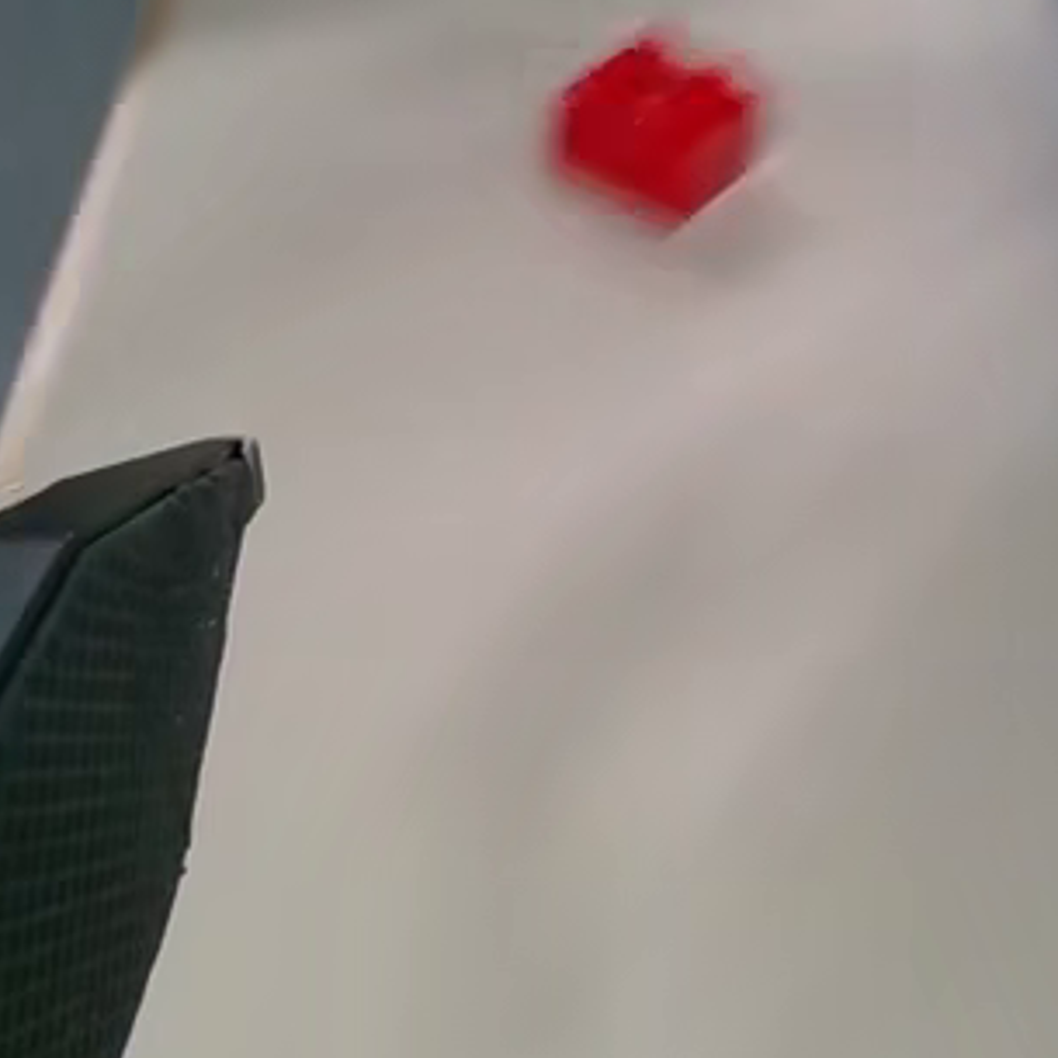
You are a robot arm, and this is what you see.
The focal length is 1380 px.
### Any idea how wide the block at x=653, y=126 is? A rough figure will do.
approximately 4 cm

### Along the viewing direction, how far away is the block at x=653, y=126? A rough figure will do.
approximately 26 cm

